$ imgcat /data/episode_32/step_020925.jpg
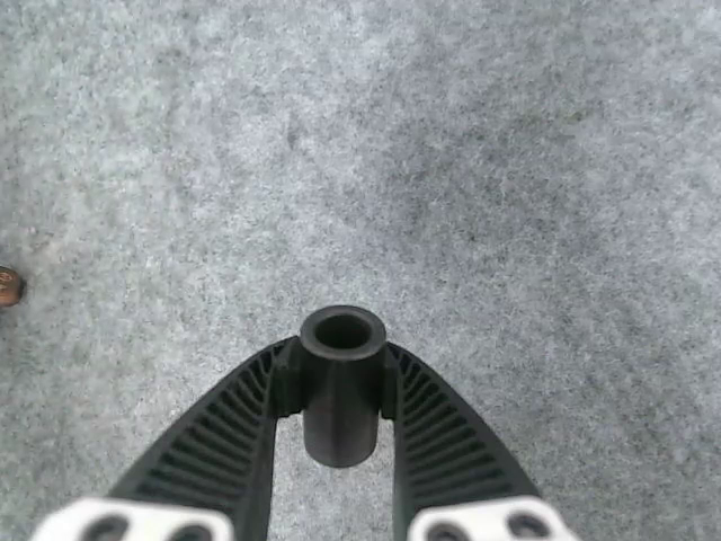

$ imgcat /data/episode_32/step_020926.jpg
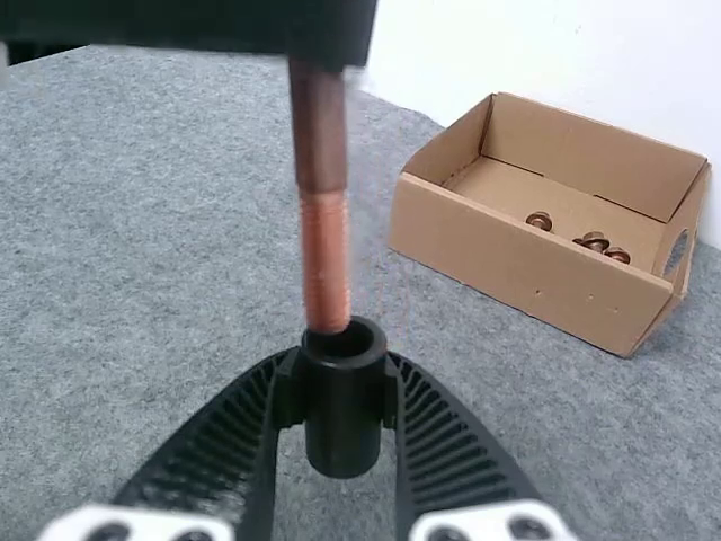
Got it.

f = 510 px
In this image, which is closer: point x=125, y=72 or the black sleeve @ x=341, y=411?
black sleeve @ x=341, y=411
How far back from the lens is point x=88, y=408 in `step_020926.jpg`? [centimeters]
27.8
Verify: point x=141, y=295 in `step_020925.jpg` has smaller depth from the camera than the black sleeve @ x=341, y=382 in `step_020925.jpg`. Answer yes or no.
No
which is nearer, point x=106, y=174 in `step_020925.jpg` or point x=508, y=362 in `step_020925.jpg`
point x=508, y=362 in `step_020925.jpg`
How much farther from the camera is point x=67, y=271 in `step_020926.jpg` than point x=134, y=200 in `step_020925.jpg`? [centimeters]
12.7
